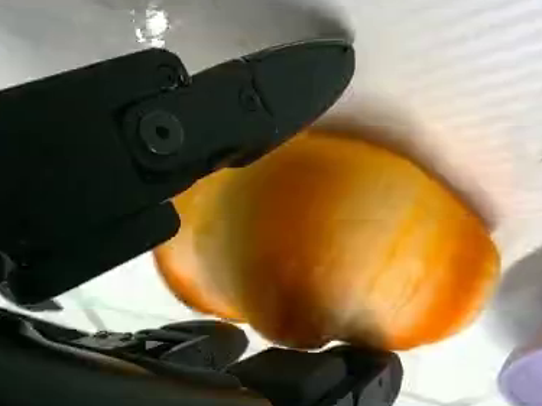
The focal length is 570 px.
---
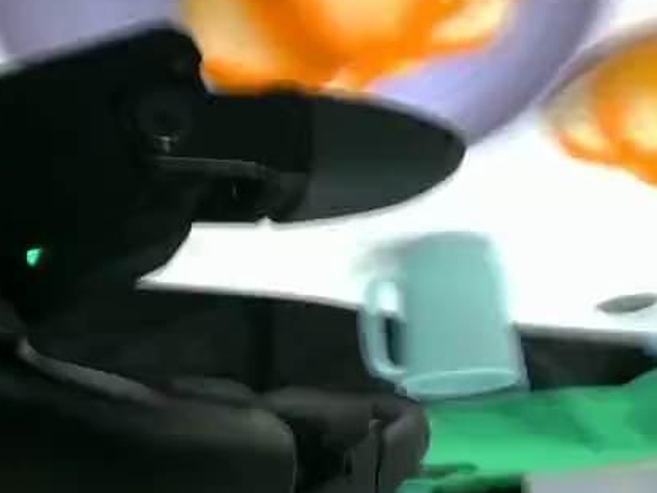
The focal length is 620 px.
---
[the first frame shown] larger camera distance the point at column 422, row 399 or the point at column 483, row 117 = point at column 422, row 399
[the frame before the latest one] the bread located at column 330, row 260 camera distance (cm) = 13.2
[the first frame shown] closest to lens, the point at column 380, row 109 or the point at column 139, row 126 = point at column 139, row 126
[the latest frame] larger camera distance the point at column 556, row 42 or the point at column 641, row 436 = point at column 641, row 436
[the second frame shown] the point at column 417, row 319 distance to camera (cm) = 40.4
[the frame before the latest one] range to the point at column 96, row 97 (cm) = 7.9
